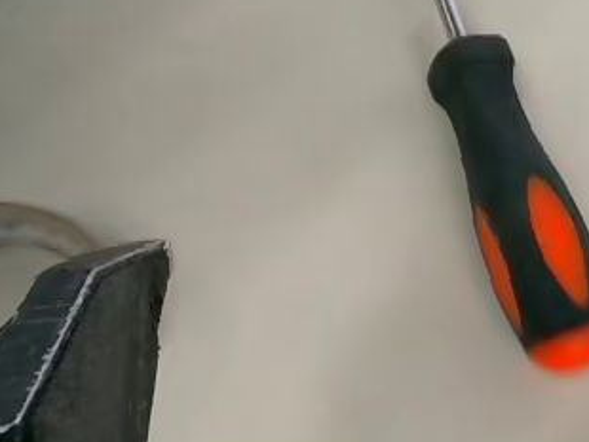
Q1. Which has the larger distance to the camera, the surface at (154, 211) or the surface at (57, 441)?
a. the surface at (154, 211)
b. the surface at (57, 441)
A1. a

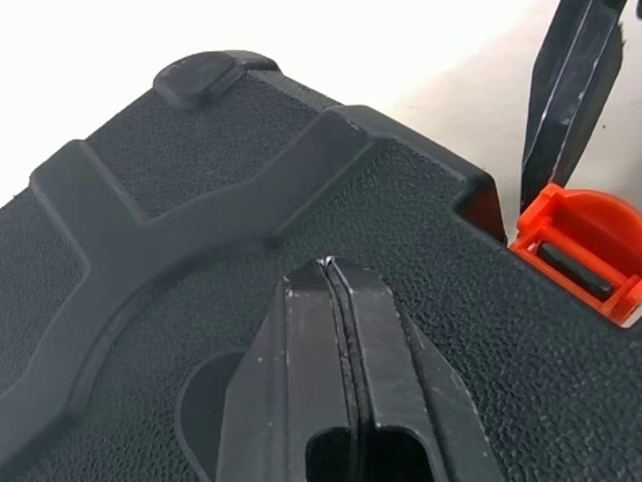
Q2. Which has the larger distance to the camera, the surface at (635, 368) or the surface at (593, 30)?
a. the surface at (635, 368)
b. the surface at (593, 30)
A2. b

